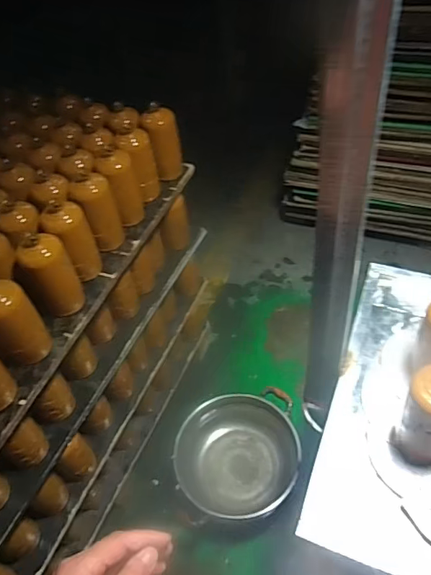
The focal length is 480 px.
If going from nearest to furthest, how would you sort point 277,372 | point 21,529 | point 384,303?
1. point 384,303
2. point 21,529
3. point 277,372

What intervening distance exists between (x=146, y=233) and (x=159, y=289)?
9.05 inches

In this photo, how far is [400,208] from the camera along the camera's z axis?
5.646ft

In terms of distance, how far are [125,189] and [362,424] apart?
0.661 metres

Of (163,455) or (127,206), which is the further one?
(163,455)

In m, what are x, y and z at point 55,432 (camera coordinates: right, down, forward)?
(-0.333, 0.301, 0.986)

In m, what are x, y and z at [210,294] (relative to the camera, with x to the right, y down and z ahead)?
(-0.021, 0.026, 1.793)

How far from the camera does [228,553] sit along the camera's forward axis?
1.232 metres

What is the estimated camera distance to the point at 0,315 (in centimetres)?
77.2

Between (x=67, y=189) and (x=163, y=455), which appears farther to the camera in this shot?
(x=163, y=455)

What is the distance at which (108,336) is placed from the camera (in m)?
1.134

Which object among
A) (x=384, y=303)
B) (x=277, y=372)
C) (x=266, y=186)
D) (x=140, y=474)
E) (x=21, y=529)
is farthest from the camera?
(x=266, y=186)

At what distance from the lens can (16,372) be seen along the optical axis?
2.828 feet

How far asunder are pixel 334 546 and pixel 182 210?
0.849 m

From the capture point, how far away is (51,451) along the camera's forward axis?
0.967 meters

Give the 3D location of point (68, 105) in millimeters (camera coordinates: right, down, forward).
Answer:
(-360, -445, 1156)

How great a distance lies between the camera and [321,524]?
26.18 inches

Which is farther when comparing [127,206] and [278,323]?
[278,323]

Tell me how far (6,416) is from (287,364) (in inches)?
39.46

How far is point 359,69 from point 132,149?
0.667 metres

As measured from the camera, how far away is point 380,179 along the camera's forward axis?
5.478 ft

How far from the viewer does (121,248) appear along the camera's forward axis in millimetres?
1040

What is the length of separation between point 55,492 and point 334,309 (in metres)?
0.788
